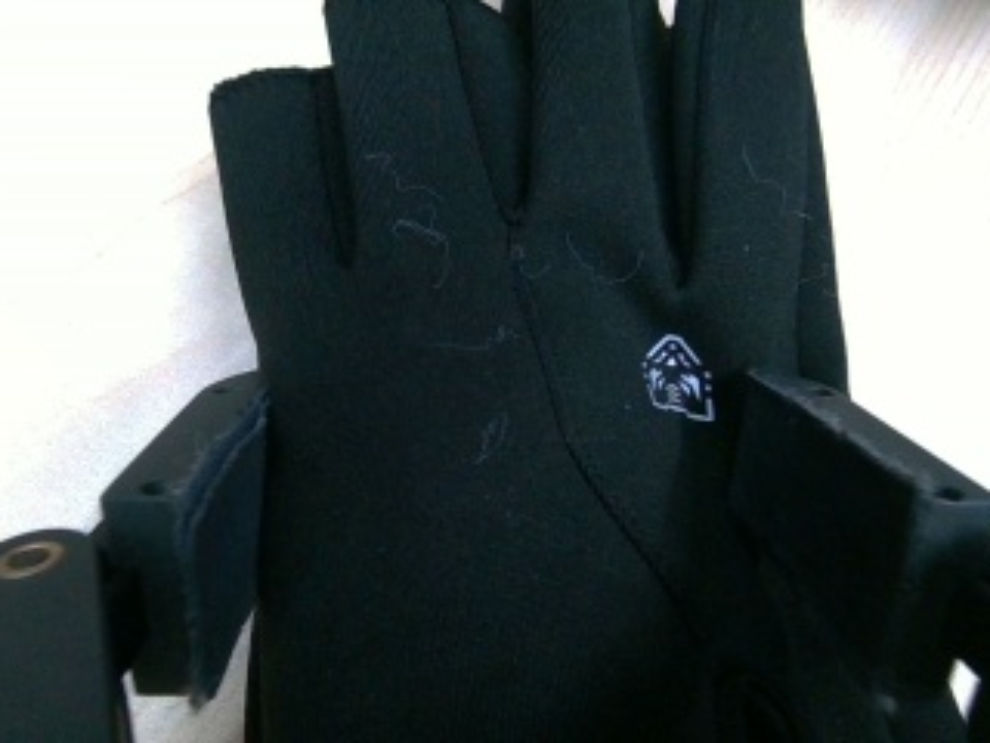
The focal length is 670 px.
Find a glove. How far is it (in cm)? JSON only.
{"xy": [527, 193], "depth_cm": 9.6}
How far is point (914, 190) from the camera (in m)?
0.13
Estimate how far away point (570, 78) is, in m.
0.10
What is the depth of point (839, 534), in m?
0.07
